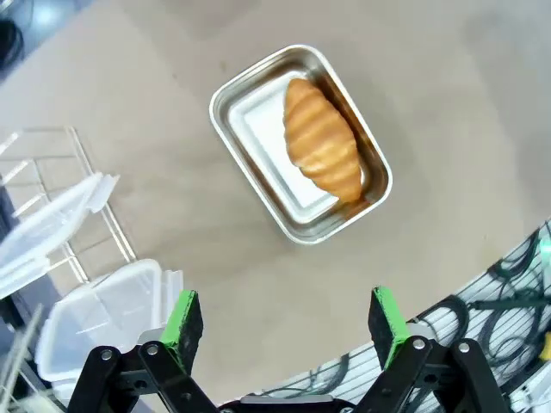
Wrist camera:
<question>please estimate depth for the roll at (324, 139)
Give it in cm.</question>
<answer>Around 30.8 cm.</answer>
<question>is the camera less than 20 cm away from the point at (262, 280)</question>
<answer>No.</answer>
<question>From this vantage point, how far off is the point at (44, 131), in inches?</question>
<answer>Somewhere near 13.3 in.</answer>
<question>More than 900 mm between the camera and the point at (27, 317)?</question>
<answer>Yes.</answer>
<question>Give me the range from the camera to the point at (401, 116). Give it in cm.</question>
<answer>Approximately 34.7 cm.</answer>
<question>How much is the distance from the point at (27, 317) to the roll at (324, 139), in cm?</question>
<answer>Around 204.9 cm, point to point.</answer>
